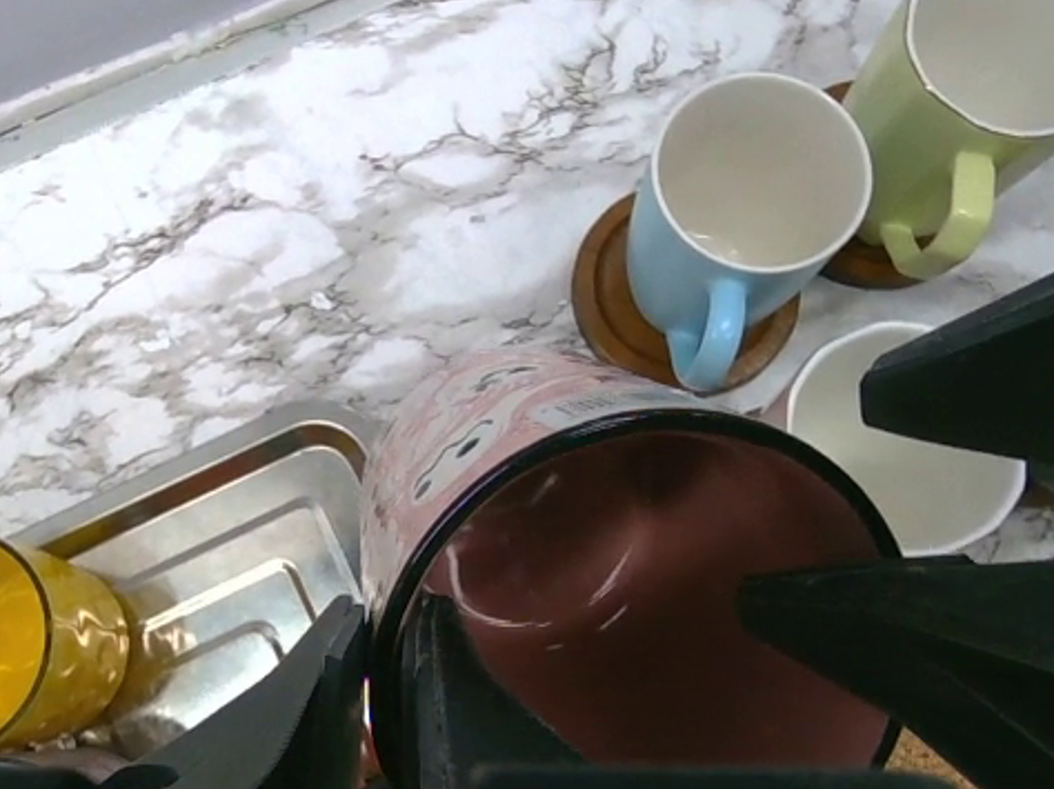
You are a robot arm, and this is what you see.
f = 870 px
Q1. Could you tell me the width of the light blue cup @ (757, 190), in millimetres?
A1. 76 millimetres

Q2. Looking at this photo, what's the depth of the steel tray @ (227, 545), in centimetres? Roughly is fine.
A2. 42 centimetres

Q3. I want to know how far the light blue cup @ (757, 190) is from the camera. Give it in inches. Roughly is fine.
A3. 15 inches

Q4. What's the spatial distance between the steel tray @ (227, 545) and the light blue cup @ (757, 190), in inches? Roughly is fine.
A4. 11 inches

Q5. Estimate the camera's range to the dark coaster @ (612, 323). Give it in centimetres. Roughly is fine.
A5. 42 centimetres

